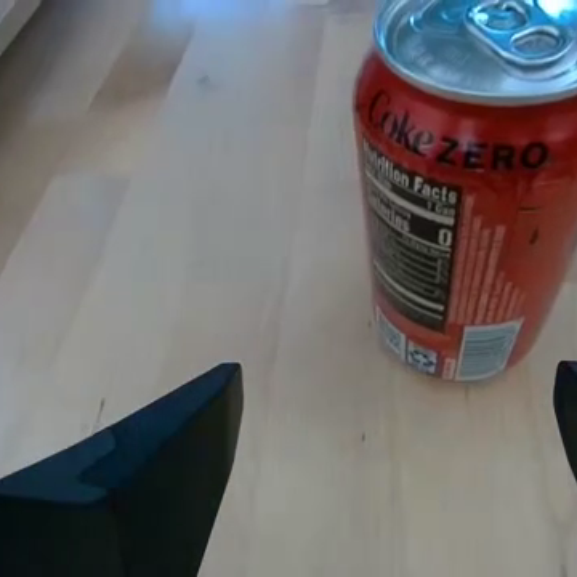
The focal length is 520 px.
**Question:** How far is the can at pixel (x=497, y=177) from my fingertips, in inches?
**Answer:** 1.9 in

